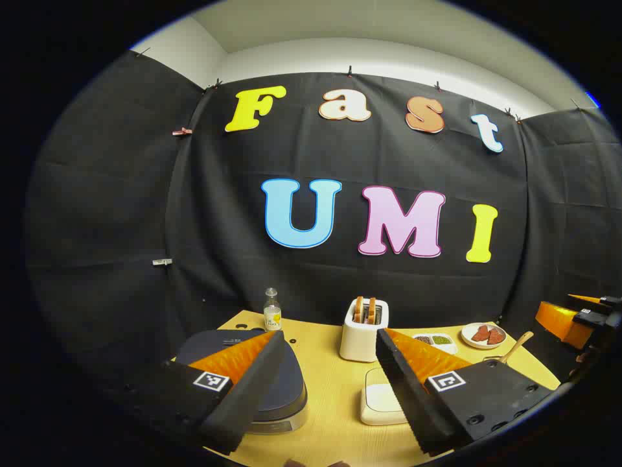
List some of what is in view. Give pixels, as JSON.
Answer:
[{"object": "spoon", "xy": [516, 346]}, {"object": "cooker", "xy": [279, 389]}, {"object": "worktop", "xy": [331, 415]}]

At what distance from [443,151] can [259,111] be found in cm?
91.5

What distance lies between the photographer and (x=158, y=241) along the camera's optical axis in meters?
0.810

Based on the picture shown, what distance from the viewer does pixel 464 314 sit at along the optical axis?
2.297ft

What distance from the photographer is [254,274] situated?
0.847 metres

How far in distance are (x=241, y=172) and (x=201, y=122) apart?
512 millimetres

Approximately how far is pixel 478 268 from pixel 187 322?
144.4 centimetres

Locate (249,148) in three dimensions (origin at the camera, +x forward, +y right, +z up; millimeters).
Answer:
(874, -297, 454)

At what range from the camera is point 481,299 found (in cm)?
68.0

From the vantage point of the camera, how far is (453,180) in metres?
0.697

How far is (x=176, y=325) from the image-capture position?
817mm

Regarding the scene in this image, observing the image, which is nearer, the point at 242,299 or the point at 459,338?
the point at 459,338

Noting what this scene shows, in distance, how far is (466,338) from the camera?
499 mm

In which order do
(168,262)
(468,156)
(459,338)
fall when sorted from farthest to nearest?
(168,262)
(468,156)
(459,338)

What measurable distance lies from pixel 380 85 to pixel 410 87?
0.166 m

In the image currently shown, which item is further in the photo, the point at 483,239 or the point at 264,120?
the point at 264,120

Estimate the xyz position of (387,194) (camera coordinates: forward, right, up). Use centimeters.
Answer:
(77.4, 30.4, 17.7)

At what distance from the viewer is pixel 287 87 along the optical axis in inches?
33.59
